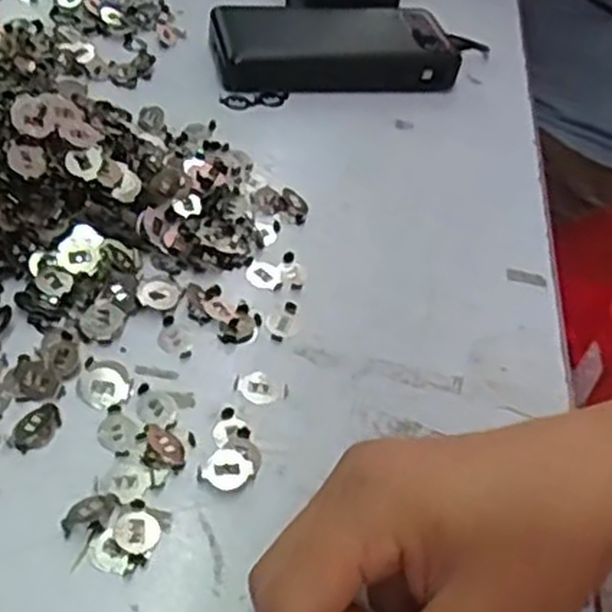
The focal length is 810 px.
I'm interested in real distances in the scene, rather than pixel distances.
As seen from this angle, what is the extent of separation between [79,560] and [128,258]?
14.6cm

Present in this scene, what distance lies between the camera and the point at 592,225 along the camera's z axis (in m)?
0.983

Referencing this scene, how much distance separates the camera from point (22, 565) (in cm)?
27.9

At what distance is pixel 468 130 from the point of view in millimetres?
523

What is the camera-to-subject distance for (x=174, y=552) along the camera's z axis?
294 mm

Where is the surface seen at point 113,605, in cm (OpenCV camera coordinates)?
(-6.7, 10.3, 27.7)

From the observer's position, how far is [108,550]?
29.0 cm

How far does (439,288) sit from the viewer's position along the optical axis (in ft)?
1.361

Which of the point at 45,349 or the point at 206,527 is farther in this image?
the point at 45,349

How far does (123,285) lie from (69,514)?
0.114 m

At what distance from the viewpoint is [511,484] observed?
24.6 centimetres

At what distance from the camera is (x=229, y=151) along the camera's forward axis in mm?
460

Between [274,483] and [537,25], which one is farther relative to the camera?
[537,25]

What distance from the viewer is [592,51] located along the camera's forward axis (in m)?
0.787

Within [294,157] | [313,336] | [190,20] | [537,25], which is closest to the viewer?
[313,336]

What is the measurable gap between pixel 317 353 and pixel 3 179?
16.5 centimetres

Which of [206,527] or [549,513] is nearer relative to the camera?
[549,513]

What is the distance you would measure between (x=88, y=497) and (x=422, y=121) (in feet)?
1.073

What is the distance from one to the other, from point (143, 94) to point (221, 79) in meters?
0.052

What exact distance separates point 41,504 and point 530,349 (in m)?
0.232

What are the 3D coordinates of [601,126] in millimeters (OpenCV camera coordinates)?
(288, -179, 836)

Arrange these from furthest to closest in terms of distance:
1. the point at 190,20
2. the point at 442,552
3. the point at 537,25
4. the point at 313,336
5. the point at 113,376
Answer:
the point at 537,25, the point at 190,20, the point at 313,336, the point at 113,376, the point at 442,552

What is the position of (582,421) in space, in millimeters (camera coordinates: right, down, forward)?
(88, 37, 274)
